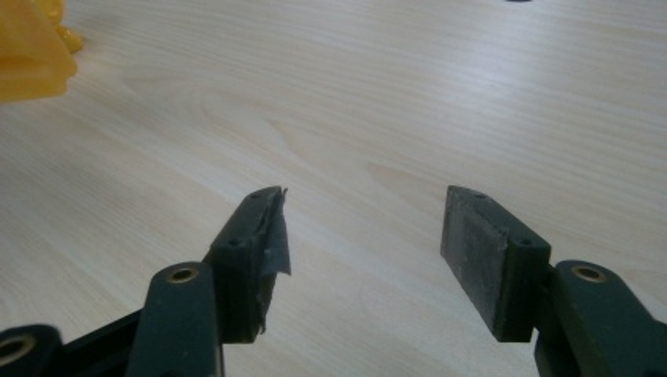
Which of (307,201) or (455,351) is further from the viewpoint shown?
(307,201)

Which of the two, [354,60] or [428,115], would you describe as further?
[354,60]

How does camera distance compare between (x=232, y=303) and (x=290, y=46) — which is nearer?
(x=232, y=303)

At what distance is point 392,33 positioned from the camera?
1.001 ft

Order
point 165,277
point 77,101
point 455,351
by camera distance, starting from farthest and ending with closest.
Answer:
1. point 77,101
2. point 455,351
3. point 165,277

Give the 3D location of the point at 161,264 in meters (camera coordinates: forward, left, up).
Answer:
(0.198, 0.100, -0.045)

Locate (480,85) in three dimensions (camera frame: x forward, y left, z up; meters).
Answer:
(0.254, -0.110, 0.077)

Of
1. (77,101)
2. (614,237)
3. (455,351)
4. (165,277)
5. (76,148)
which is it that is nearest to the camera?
(165,277)

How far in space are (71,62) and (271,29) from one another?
7.68 inches

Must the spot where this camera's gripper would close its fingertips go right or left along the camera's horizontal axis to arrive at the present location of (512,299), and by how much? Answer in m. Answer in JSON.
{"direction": "right", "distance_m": 0.029}

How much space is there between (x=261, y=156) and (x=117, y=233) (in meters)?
0.10

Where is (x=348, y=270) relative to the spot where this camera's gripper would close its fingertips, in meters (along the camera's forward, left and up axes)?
(0.071, 0.001, -0.038)

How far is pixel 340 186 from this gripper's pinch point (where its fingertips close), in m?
0.10

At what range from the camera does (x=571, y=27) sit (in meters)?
0.28

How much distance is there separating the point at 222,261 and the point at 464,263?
62mm

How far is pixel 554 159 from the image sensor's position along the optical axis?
209 mm

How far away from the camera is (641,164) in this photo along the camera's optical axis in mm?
201

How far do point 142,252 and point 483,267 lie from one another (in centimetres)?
19.5

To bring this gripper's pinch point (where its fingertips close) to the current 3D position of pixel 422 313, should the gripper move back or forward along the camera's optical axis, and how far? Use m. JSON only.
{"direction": "forward", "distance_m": 0.054}

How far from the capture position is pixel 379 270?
0.594 ft

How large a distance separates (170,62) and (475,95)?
0.27 m

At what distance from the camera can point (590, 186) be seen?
0.643 ft

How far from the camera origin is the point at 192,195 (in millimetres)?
224

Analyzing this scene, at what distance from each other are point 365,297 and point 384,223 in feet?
0.14

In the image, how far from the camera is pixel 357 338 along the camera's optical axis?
16.3cm

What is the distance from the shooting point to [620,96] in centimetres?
23.3

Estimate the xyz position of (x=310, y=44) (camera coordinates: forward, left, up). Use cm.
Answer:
(31.0, 2.0, 13.0)
